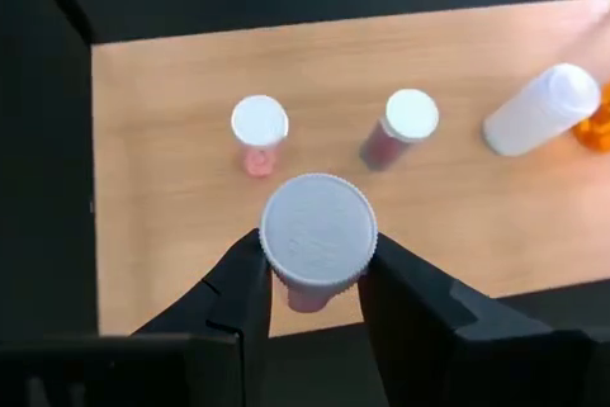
How wide is the white bottle near (556, 102), so I know how far to open the claw?
Answer:
3 cm
How far into the scene is the white bottle near (556, 102), counting from the camera?
Answer:
21 cm
